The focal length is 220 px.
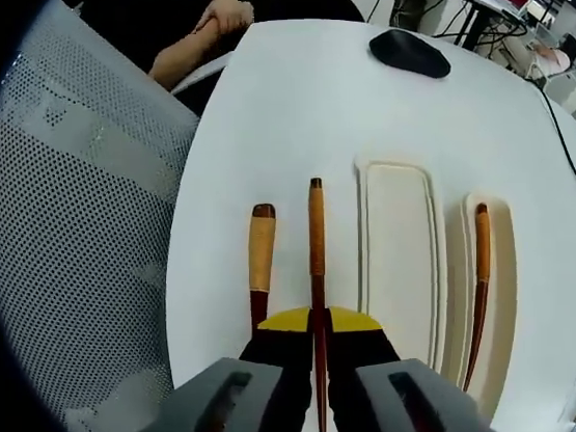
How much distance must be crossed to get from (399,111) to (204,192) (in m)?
0.177

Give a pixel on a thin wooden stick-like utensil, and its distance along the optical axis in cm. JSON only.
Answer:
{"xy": [316, 238], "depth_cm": 12.9}

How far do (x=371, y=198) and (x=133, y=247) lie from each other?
0.182 m

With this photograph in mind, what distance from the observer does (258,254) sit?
0.134 m

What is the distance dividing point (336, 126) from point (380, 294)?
129mm

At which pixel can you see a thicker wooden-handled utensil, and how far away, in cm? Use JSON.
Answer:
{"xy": [261, 248], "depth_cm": 13.5}

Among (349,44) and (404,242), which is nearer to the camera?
(404,242)

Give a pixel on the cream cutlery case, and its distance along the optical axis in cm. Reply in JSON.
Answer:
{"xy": [398, 248], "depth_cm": 12.8}

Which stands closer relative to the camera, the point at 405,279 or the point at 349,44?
the point at 405,279

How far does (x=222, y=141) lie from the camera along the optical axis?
0.556 feet

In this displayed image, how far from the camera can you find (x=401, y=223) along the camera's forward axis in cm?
13.3

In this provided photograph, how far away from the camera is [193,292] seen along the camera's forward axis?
0.137 metres

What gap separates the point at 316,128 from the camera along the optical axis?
0.163 metres

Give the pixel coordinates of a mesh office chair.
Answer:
(65,228)

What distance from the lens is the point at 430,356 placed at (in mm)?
102

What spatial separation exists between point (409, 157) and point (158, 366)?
0.281 metres

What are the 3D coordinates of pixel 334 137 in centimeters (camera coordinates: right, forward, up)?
(3.5, 15.9, 6.1)

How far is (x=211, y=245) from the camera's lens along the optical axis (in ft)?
0.475

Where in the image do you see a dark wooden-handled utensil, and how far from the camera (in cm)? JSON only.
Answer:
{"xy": [480, 279], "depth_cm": 10.7}

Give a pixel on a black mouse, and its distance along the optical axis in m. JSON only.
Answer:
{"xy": [410, 53], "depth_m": 0.167}

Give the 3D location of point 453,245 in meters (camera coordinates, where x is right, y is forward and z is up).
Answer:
(0.115, 0.122, -0.022)

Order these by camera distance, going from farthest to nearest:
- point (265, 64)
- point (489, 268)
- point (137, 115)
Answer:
point (265, 64), point (137, 115), point (489, 268)

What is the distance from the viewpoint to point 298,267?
0.439ft
